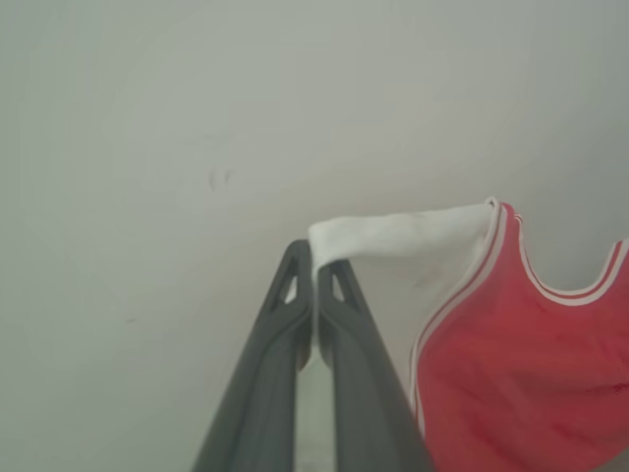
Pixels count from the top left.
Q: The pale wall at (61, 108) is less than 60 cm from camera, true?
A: yes
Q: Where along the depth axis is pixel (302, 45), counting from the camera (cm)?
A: ~27.0 cm
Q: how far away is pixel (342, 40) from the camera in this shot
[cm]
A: ~27.5 cm
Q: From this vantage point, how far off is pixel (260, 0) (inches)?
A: ~9.9 in
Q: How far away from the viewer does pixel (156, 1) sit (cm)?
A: ~23.9 cm
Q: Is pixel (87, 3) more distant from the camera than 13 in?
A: no
